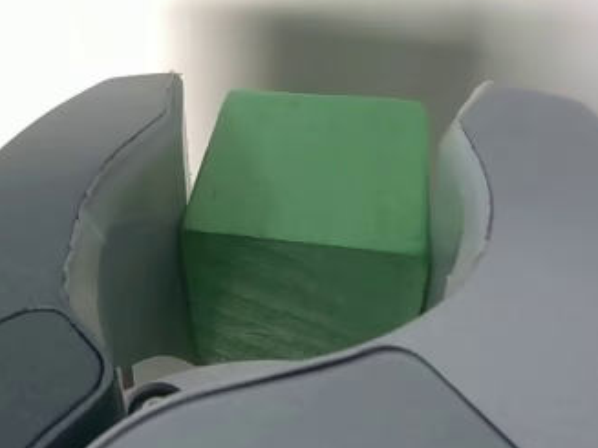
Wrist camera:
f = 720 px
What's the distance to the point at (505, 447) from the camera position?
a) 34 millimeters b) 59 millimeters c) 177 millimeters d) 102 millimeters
b
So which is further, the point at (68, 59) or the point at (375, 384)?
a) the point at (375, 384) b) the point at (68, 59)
b
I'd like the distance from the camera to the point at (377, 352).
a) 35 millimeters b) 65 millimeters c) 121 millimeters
b
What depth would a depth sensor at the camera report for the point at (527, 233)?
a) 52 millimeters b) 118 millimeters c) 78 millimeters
c
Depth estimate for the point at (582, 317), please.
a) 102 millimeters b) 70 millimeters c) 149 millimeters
b
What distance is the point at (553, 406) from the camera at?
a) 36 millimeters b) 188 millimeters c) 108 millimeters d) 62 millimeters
d
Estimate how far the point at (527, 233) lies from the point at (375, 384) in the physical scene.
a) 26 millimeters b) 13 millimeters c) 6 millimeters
a
